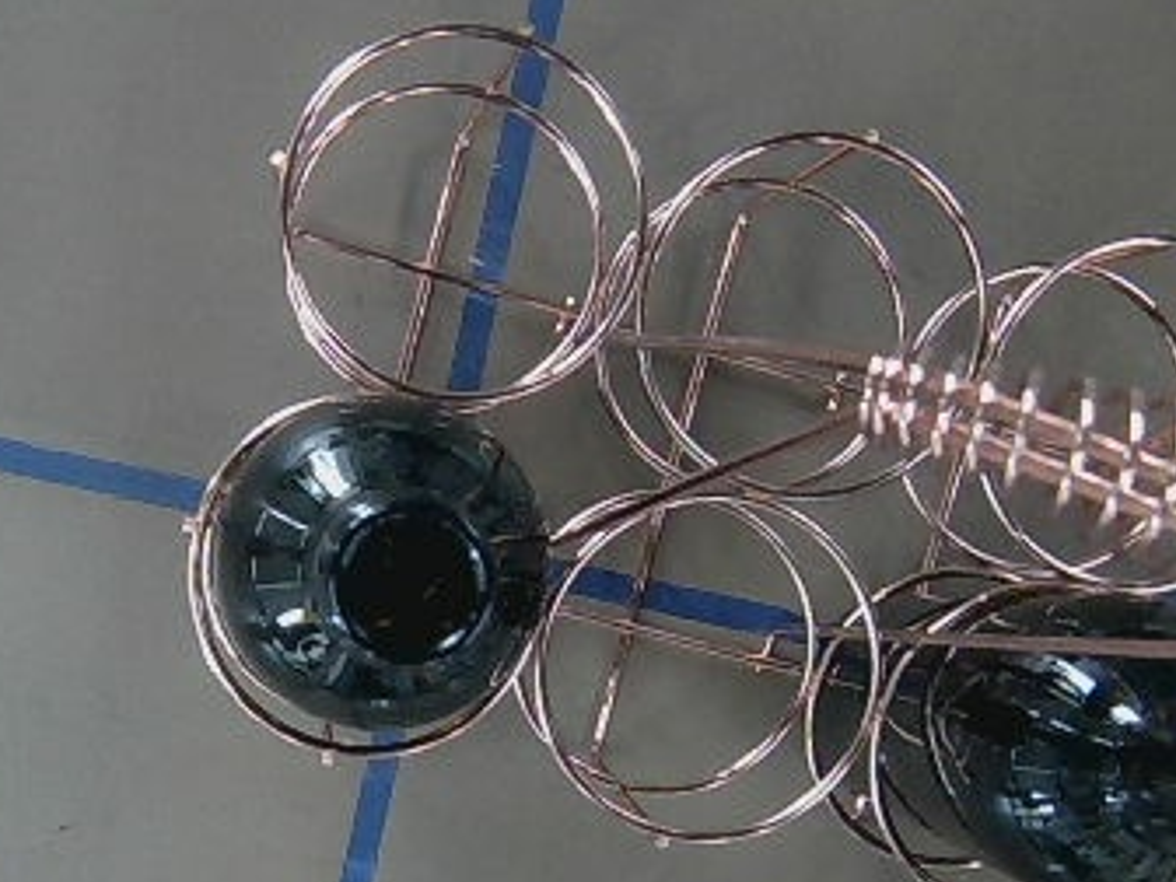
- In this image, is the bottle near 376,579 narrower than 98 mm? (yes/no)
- yes
